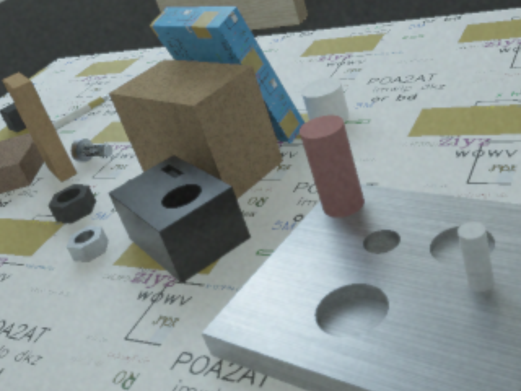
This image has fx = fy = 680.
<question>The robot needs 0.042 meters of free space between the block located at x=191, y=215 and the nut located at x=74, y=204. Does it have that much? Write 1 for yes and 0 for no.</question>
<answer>1</answer>
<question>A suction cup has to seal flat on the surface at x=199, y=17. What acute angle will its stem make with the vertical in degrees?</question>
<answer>16</answer>
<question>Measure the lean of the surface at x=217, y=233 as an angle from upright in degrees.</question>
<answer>0</answer>
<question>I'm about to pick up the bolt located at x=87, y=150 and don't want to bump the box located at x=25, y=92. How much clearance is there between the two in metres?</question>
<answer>0.005</answer>
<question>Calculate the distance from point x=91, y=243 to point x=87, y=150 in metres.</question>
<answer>0.168</answer>
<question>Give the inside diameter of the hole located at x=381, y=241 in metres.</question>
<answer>0.022</answer>
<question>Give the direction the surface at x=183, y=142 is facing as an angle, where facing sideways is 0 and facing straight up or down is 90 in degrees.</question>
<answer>0</answer>
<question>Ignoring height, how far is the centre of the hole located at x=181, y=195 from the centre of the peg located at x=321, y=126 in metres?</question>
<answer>0.105</answer>
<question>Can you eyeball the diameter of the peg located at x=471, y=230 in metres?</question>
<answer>0.013</answer>
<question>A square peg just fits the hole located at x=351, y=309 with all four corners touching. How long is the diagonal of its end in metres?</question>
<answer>0.040</answer>
